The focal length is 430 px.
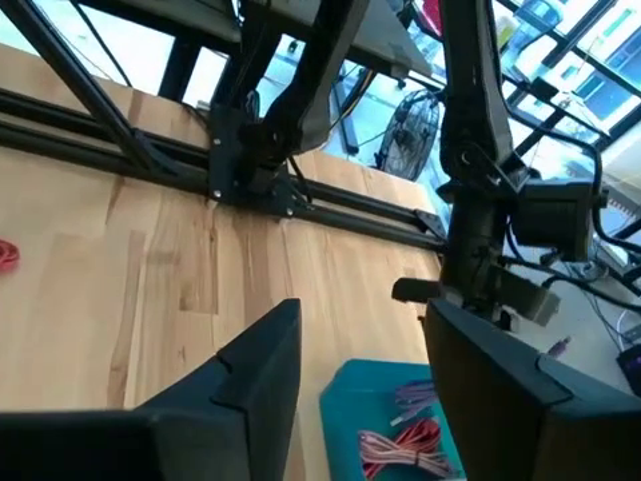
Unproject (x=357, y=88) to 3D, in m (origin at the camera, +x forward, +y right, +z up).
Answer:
(2.603, 0.223, 0.912)

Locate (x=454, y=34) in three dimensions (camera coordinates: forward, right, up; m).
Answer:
(0.387, 0.121, 0.186)

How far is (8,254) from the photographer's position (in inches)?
16.03

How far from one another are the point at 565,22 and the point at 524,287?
430.4 centimetres

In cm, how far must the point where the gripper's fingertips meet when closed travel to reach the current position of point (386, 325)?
51.7

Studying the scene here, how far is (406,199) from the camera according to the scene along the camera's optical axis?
2.733 ft

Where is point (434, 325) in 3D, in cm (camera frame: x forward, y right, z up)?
(10.0, 2.7, -2.0)

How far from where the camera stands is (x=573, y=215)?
0.378 m

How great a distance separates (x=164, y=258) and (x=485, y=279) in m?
0.348

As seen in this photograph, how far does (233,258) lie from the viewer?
55.0cm

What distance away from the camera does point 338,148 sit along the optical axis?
235.4 cm

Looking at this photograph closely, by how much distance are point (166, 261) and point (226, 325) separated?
102mm

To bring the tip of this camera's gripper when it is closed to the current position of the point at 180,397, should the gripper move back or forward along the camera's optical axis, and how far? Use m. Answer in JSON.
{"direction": "back", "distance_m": 0.048}

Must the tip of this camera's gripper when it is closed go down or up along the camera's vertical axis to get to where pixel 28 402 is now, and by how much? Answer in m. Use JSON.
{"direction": "down", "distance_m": 0.113}

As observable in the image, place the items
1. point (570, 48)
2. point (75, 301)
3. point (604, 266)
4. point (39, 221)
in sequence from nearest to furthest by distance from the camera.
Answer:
point (75, 301)
point (39, 221)
point (604, 266)
point (570, 48)

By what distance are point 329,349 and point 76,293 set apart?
0.285 m

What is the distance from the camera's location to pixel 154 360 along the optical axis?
0.423m

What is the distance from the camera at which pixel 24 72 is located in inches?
21.88

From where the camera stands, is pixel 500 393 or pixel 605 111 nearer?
pixel 500 393

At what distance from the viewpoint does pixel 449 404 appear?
9.0cm

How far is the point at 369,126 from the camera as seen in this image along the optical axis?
8.891 feet

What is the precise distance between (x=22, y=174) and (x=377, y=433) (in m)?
0.488

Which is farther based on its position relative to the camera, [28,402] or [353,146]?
[353,146]

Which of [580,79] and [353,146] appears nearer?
[353,146]

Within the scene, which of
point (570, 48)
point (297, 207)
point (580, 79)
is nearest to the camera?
point (297, 207)

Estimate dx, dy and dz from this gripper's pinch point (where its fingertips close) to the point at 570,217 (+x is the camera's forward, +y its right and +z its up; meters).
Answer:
(0.271, 0.210, 0.040)

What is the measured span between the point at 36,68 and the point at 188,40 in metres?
0.275
